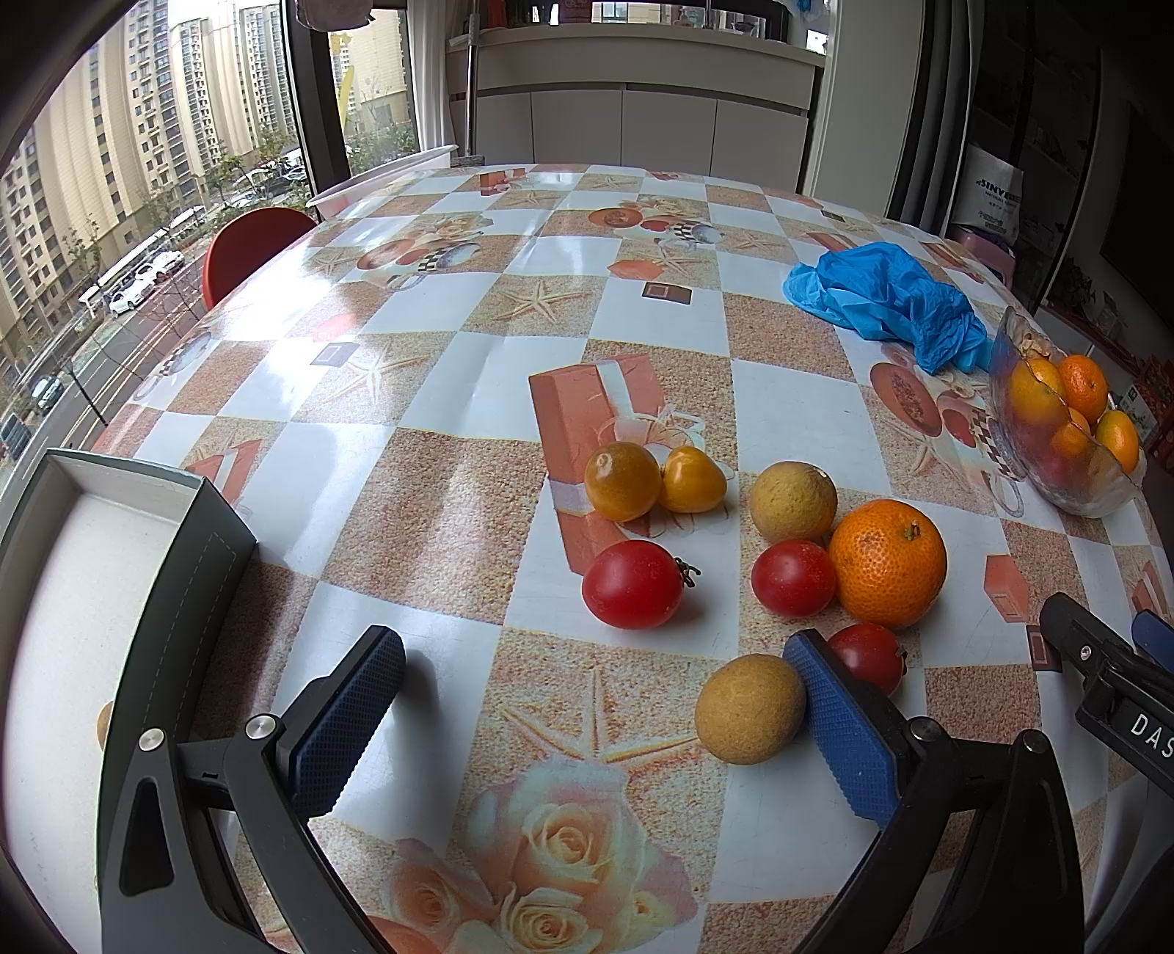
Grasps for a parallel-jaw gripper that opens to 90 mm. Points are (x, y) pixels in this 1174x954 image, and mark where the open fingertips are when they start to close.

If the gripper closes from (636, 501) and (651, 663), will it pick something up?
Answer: No

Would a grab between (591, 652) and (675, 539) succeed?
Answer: Yes

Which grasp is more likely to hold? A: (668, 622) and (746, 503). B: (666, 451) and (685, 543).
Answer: B

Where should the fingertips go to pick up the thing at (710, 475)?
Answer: [[561, 520], [723, 461]]

